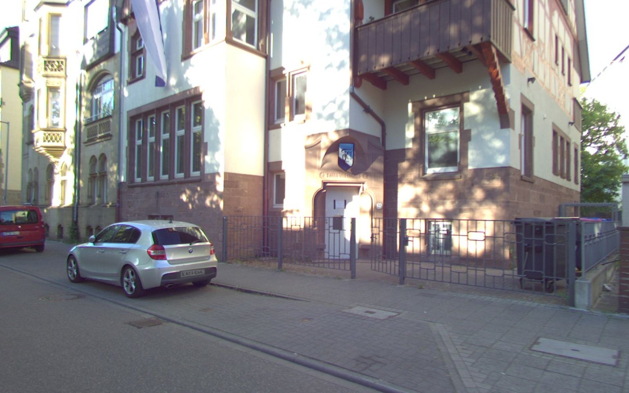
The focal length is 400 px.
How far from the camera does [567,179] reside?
16.1 meters

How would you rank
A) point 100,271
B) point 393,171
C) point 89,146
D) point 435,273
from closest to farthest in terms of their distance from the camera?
1. point 100,271
2. point 435,273
3. point 393,171
4. point 89,146

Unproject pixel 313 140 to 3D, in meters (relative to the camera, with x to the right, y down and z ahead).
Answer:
(-0.05, -1.54, 11.54)

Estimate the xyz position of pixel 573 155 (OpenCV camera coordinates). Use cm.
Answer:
(1096, -169, 1732)

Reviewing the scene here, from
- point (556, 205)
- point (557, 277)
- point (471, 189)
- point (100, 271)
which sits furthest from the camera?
point (556, 205)

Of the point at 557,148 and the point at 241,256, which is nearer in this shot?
the point at 241,256

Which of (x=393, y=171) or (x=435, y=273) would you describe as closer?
(x=435, y=273)

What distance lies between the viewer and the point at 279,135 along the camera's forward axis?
12.6 meters

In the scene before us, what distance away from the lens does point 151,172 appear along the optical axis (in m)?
15.4

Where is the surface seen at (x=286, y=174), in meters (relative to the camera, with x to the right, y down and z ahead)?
(-0.85, -0.66, 12.35)

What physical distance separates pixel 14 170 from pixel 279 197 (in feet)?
86.3

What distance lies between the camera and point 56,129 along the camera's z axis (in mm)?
19354

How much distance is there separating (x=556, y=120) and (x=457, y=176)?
645 cm

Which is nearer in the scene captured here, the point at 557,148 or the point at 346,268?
the point at 346,268

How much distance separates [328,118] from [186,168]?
16.5 feet

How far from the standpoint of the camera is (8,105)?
2917 centimetres

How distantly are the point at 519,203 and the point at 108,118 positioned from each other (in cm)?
1552

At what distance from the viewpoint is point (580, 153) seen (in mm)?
18674

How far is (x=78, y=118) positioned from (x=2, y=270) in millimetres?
9834

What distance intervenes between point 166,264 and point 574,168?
17.1 m

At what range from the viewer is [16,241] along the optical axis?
1455 centimetres

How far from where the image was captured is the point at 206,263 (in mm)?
7827

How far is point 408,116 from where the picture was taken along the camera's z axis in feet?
38.7
